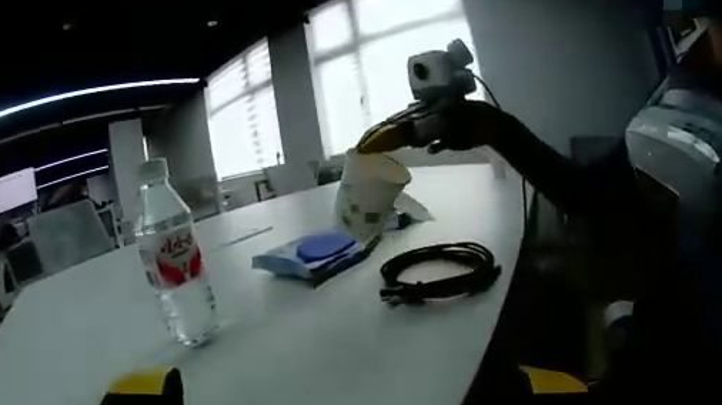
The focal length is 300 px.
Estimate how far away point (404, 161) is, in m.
2.775
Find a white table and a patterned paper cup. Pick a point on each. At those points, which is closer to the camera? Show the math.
White table: at (303, 385), depth ≈ 19.2 cm
Patterned paper cup: at (370, 193), depth ≈ 29.4 cm
Comparison: 19.2 < 29.4
Answer: white table
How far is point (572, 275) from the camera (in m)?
1.732
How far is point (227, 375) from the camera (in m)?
0.206
